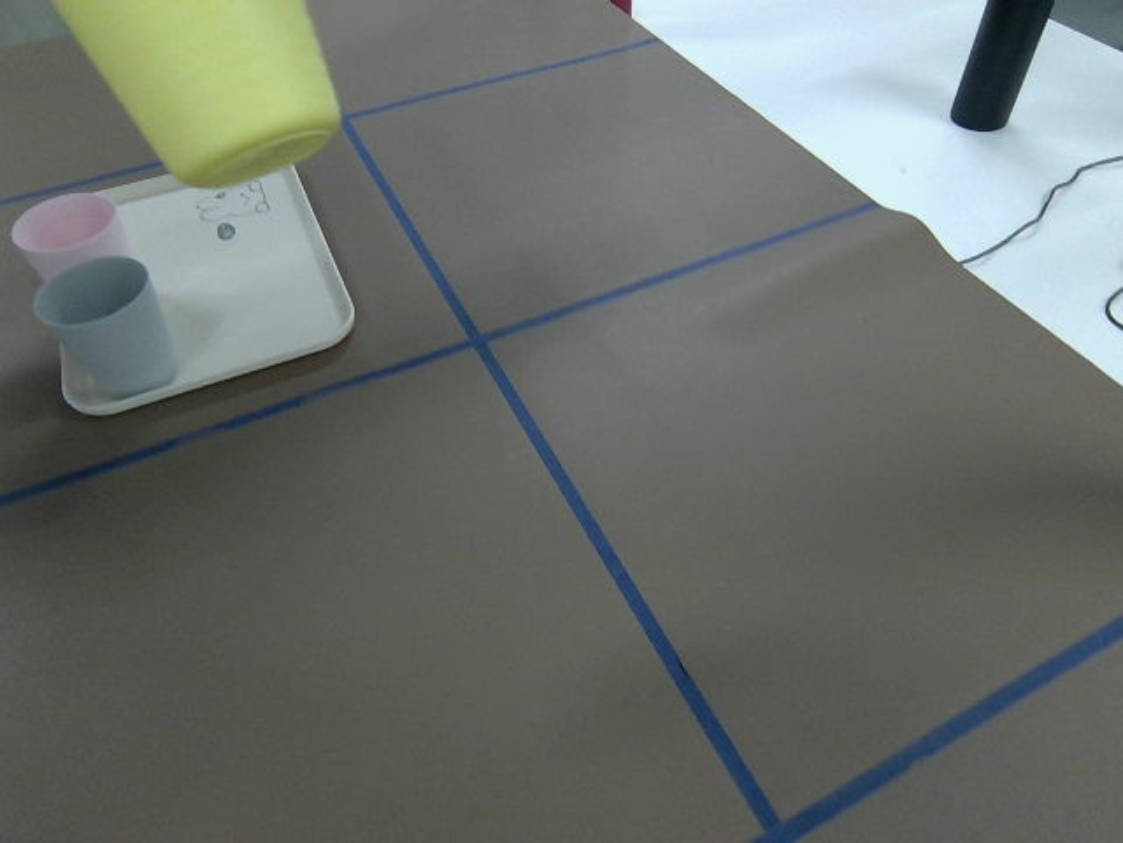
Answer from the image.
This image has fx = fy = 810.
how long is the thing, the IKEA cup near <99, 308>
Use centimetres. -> 9.9 centimetres
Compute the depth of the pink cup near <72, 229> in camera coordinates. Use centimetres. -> 64.7 centimetres
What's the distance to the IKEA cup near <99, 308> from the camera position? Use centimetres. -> 60.0 centimetres
